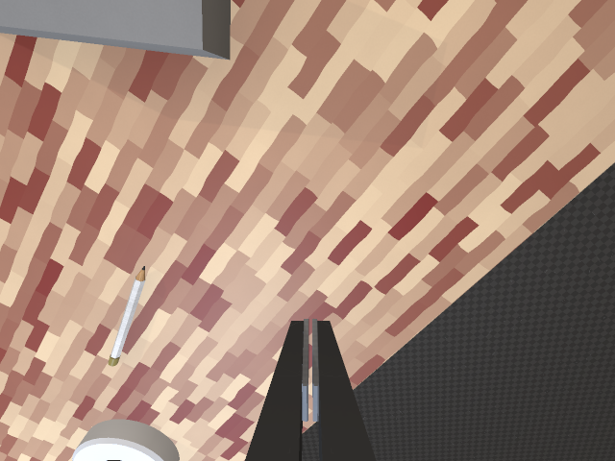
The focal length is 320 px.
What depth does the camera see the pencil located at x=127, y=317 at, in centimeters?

It's roughly 23.5 cm from the lens.

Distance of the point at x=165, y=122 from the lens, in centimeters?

It's 18.6 cm away.

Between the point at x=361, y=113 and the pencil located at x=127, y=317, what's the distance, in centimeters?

Roughly 21.4 cm.

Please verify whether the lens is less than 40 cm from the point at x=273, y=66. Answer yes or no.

Yes.

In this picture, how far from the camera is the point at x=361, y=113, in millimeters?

The camera is 180 mm from the point at x=361, y=113.

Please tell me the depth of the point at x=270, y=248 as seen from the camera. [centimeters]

21.5 cm, roughly.

